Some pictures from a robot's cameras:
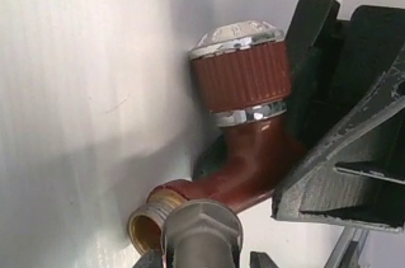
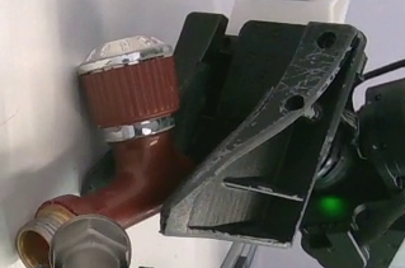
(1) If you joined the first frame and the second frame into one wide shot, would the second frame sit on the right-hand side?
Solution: yes
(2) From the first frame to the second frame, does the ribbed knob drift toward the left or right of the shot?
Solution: left
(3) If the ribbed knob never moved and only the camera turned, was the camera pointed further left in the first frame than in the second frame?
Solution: yes
